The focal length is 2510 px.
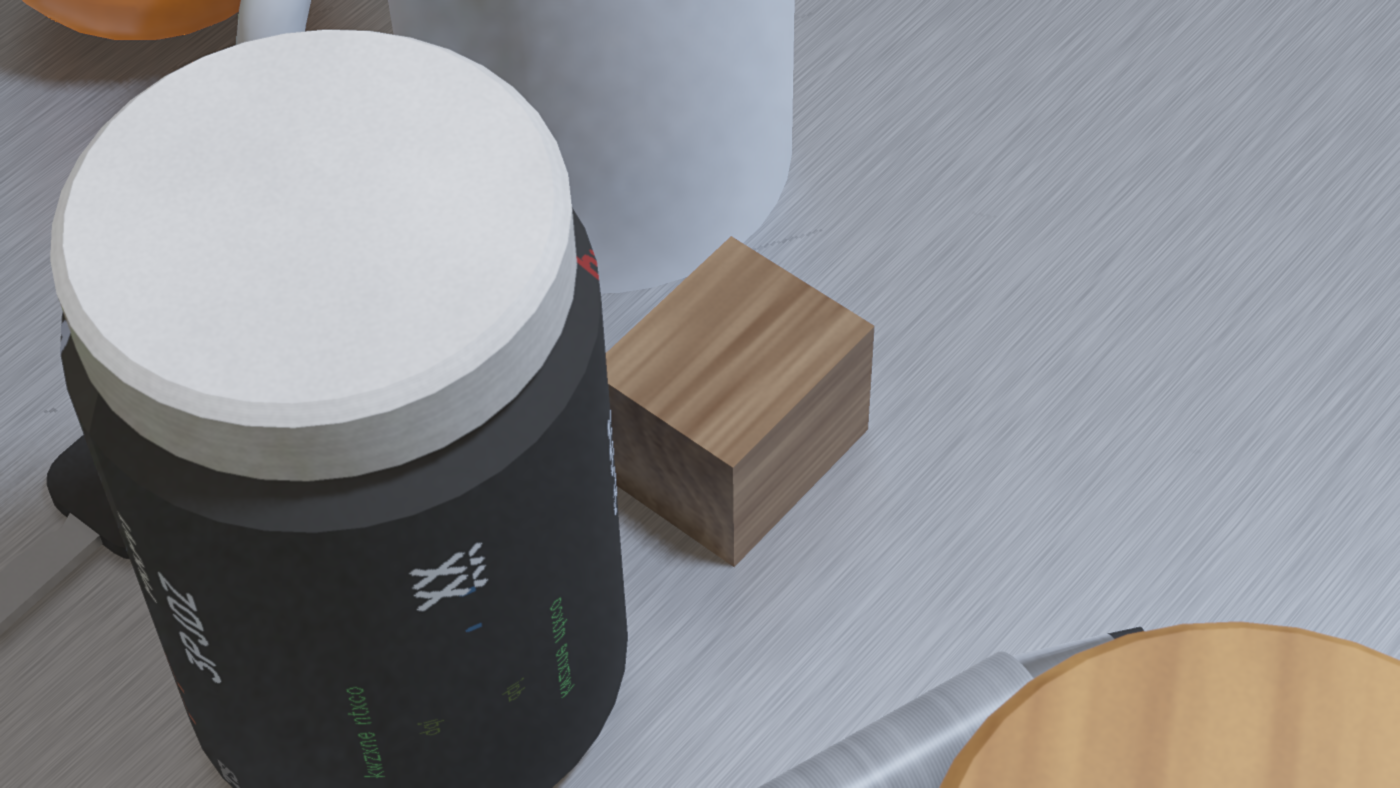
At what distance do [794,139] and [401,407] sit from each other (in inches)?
7.26

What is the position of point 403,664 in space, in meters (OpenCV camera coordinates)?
(-0.039, 0.036, 0.332)

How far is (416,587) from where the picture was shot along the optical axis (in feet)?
1.045

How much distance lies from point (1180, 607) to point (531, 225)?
0.147 meters

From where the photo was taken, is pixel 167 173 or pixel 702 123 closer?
pixel 167 173

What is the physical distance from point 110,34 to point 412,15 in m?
0.083

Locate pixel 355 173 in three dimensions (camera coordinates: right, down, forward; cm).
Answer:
(-4.3, -2.7, 31.2)

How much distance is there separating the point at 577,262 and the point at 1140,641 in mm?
105

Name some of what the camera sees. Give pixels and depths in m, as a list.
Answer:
- block [736, 398]: 0.393 m

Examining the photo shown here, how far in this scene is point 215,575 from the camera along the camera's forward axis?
0.318m

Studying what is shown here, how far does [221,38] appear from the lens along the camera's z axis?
482 millimetres

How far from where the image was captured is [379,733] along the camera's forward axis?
1.134ft

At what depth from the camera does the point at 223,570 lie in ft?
1.037

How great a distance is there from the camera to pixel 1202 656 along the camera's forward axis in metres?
0.249

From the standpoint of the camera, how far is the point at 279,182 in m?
0.312

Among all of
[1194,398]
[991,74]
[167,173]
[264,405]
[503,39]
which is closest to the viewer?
[264,405]

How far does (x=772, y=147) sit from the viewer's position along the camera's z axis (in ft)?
1.444

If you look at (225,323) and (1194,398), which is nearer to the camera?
(225,323)
